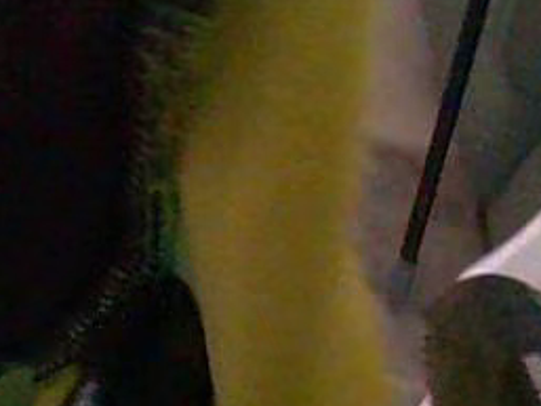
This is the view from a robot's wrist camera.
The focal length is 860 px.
lens-to-point (150, 331) distance (inches) = 3.1
deeper of point (137, 339) and point (445, 184) = point (445, 184)
point (102, 295) depth estimate (inches) = 3.3
farther from camera (point (144, 388) vs point (493, 217)) = point (493, 217)
depth of point (142, 236) (inches) = 3.1
dist point (445, 184) to point (102, 295) (inches) = 32.4
point (144, 388) ↔ point (493, 217) distance (inches) = 31.4
